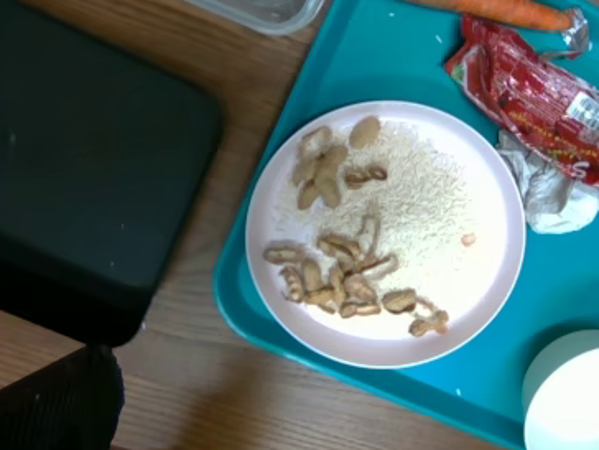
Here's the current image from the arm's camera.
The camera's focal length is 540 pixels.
Input: Answer false or true: in the wrist camera view, the gripper is to the right of the red wrapper.
Output: false
Input: Would the red wrapper be left of centre in a horizontally flipped copy of this image?
Output: yes
